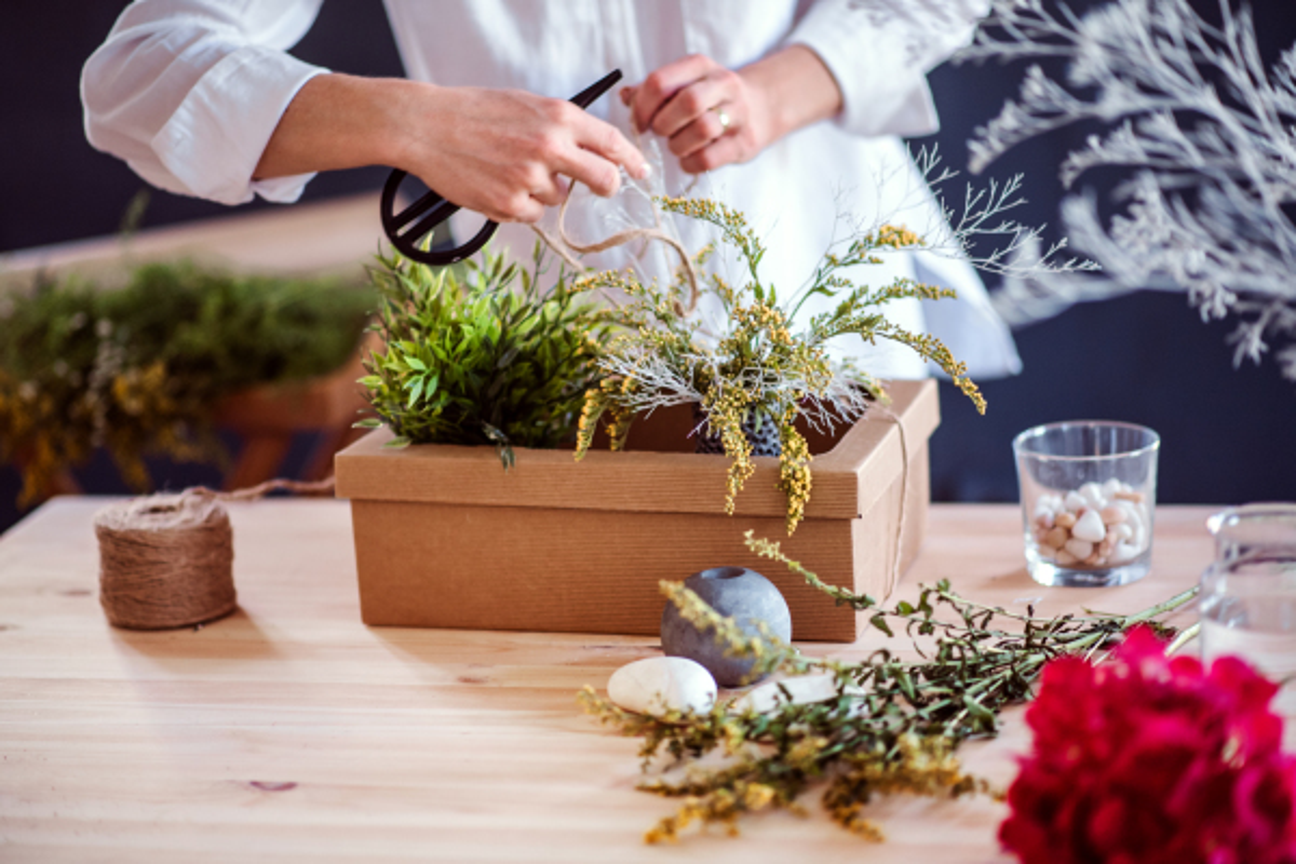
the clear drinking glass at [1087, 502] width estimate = 77 mm
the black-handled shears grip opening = 64 mm
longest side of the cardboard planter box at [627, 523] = 325 mm
